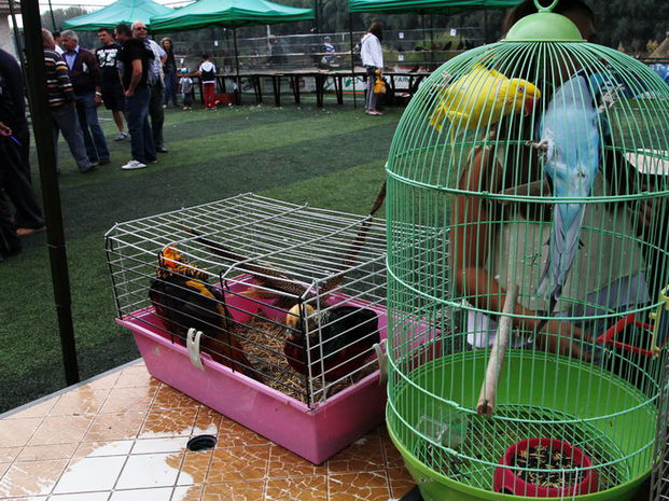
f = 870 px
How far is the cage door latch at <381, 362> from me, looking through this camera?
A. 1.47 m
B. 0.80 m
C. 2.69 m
A
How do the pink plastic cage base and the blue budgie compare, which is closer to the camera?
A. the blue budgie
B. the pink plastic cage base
A
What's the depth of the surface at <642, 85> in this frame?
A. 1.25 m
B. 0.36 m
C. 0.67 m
A
